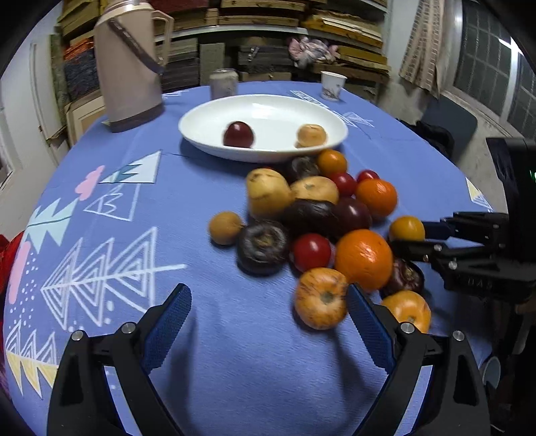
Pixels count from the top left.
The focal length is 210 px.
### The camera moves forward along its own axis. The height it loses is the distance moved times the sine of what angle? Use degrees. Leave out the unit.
48

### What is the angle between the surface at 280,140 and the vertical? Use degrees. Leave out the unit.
89

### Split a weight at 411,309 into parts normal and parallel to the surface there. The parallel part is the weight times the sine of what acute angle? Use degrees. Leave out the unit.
8

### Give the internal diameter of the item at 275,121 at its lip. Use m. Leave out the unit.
0.245

